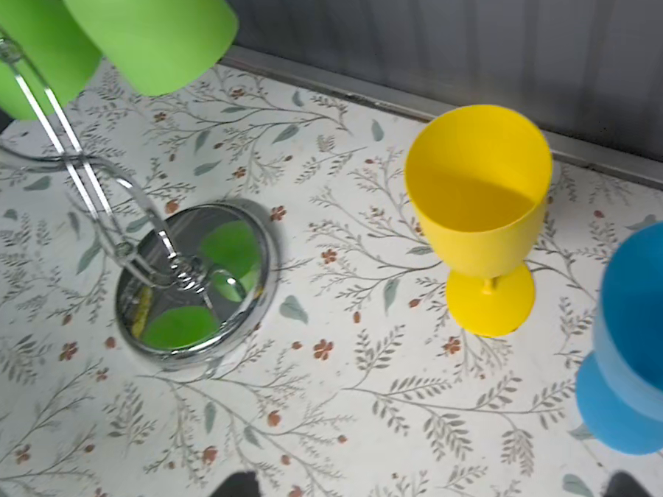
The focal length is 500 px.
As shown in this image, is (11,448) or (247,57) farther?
(247,57)

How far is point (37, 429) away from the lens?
1.573ft

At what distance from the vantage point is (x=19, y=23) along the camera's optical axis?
0.352 m

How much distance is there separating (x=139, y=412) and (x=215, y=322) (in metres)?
0.090

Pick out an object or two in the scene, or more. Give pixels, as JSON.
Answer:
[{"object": "yellow glass", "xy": [476, 199]}, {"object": "wine glass rack", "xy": [196, 284]}]

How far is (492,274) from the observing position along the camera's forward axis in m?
0.292

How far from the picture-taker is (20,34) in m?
0.354

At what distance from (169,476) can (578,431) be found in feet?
1.016

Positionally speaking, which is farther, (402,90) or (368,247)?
(402,90)

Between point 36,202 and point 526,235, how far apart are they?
0.548 metres

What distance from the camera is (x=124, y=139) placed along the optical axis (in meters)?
0.621

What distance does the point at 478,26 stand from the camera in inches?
16.62

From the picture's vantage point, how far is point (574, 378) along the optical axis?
1.153 ft

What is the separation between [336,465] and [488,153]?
0.792 ft

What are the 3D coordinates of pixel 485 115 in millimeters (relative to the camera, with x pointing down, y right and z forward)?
(-75, 93, 282)

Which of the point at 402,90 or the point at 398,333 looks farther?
the point at 402,90

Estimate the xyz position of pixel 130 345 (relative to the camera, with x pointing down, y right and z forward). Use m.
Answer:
(0.075, -0.162, 0.467)

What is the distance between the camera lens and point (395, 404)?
1.274 feet
